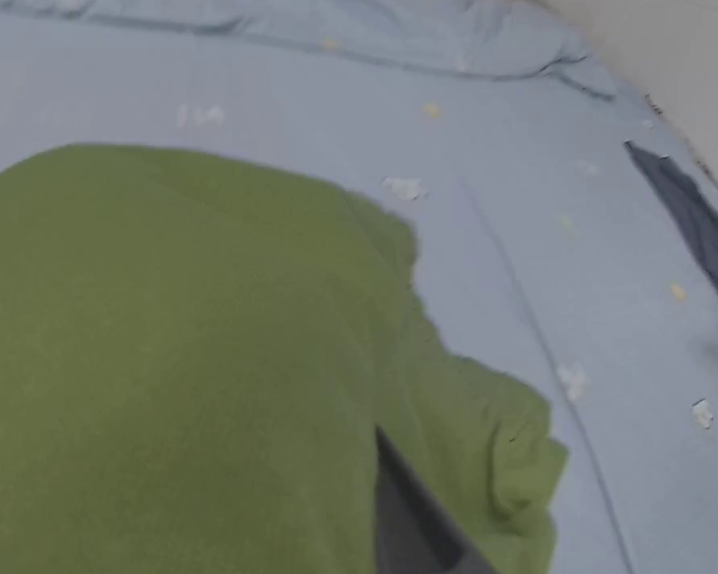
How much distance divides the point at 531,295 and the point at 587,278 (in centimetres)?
11.1

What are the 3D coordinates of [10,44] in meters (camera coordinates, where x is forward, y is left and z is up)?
(0.332, 0.410, 0.266)

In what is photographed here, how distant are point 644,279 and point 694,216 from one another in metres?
0.347

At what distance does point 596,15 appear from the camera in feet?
3.974

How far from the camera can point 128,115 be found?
0.347 metres

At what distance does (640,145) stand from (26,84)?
1130 millimetres

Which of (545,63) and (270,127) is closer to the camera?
(270,127)

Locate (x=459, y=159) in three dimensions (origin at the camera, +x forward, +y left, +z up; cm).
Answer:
(50.2, -12.9, 15.6)

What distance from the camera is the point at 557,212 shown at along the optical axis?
1.709 feet

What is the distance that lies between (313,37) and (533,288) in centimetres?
45.5

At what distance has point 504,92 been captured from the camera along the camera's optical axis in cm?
69.1

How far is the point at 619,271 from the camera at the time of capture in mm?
504

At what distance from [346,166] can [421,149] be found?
11.8 cm

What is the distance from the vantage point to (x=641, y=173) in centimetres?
73.5

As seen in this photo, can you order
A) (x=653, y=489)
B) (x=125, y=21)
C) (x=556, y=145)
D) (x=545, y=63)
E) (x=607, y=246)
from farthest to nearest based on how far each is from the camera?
1. (x=545, y=63)
2. (x=556, y=145)
3. (x=607, y=246)
4. (x=125, y=21)
5. (x=653, y=489)

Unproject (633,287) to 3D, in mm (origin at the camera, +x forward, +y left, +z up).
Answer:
(500, -359, -12)

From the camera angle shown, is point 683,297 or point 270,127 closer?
point 270,127

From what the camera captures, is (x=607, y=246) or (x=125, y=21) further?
(x=607, y=246)

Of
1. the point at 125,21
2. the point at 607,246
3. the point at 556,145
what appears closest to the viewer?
the point at 125,21

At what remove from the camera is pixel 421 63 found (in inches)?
24.30

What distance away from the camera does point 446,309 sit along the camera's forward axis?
0.366m

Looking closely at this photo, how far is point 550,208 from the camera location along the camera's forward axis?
52.2 cm

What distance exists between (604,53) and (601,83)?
1.721 feet
